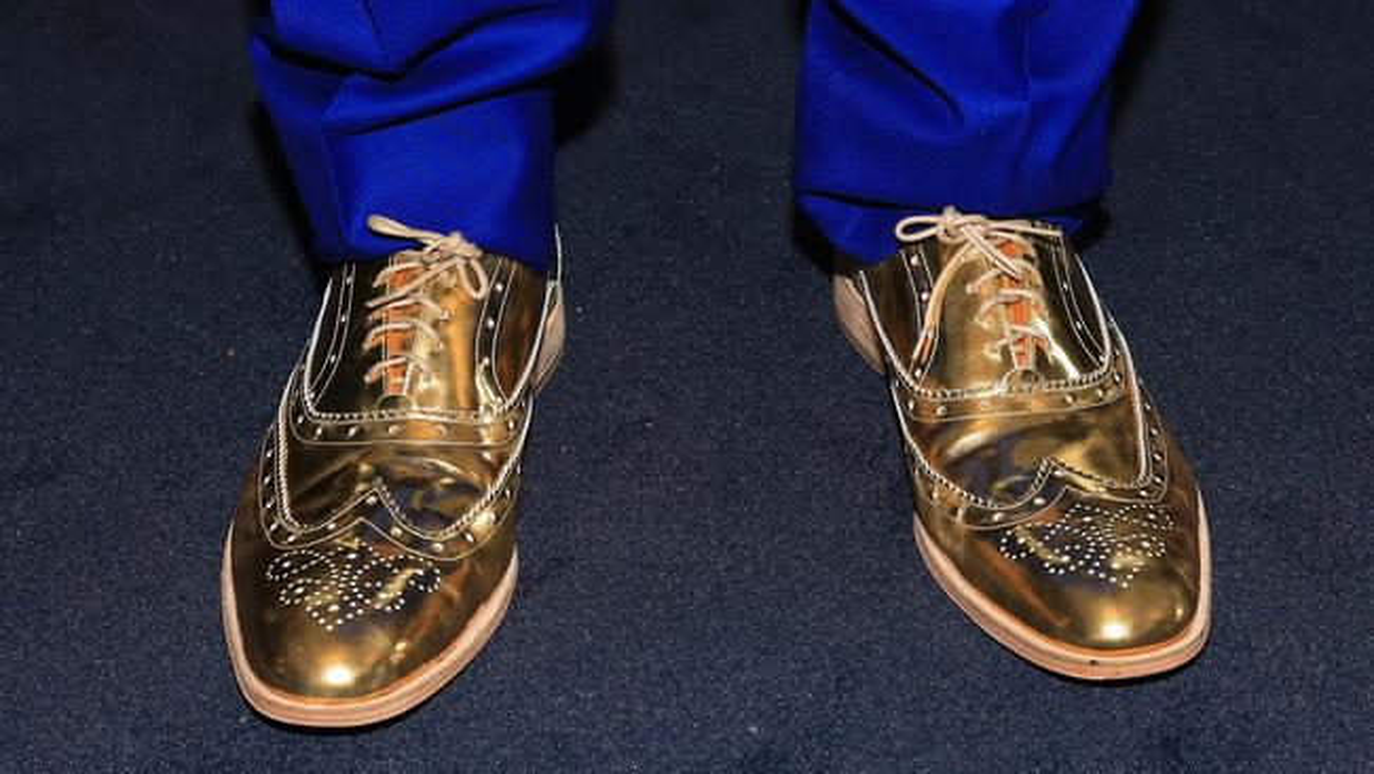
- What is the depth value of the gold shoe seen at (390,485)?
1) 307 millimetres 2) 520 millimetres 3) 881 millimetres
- 3
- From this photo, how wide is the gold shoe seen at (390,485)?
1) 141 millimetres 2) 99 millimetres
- 2
